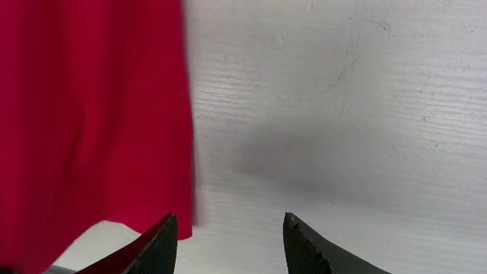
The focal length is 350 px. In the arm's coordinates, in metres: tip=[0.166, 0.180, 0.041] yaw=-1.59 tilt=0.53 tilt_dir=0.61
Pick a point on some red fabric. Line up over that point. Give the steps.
Red fabric: pixel (71, 121)
Spot straight below the gripper: (252, 180)
Error right in the image ≈ -0.094 m
Error up in the image ≈ 0.028 m
Image right, in the arm's axes = (cos(yaw), sin(yaw)) = (cos(-1.59), sin(-1.59)) = (-0.019, -1.000)
Image up, in the arm's axes = (-sin(yaw), cos(yaw)) = (1.000, -0.019)
Move = error right · image right + error up · image up = -0.094 · (-0.019, -1.000) + 0.028 · (1.000, -0.019) = (0.030, 0.093) m
Target = tip + move = (0.166, 0.180) + (0.030, 0.093) = (0.196, 0.273) m
Distance to move = √(0.030² + 0.093²) = 0.098 m
Already lined up (within 0.02 m)? 0.098 ≥ 0.02, so no
